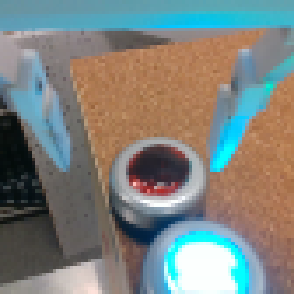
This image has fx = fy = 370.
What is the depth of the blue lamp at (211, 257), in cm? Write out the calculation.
Real span ~ 5.9 cm
Edges: (148, 257), (257, 257)
Span in the image = 257 - 148 = 109 px
Depth = focal length * real span / span in the image = 370 * 5.9 / 109 = 20.0 cm
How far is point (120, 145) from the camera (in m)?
0.310
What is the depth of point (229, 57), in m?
0.398
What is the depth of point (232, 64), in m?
0.390
